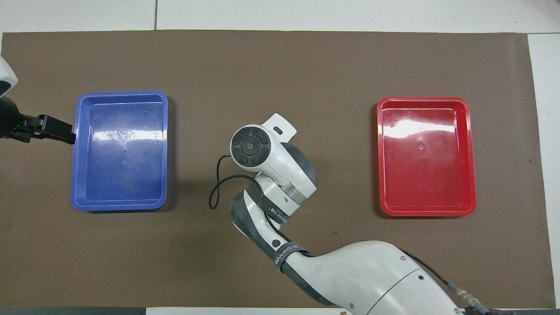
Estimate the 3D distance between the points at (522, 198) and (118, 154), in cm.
114.8
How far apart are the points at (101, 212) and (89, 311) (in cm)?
109.7
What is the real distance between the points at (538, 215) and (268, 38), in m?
0.922
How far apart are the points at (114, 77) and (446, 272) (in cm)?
109.5
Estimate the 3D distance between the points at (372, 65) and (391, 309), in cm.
71.5
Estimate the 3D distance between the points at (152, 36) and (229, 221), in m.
0.596
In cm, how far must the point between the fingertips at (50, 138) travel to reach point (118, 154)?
27.5
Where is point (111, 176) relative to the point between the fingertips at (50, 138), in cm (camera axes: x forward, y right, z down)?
26.7, -3.4, 8.9
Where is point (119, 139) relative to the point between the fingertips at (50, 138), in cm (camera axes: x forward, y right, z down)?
28.3, -1.8, -1.6
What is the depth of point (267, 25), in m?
0.910
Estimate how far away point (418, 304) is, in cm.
34.9
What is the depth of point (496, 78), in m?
0.882
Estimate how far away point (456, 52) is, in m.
0.890
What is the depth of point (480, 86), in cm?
88.3
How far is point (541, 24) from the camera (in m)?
0.906
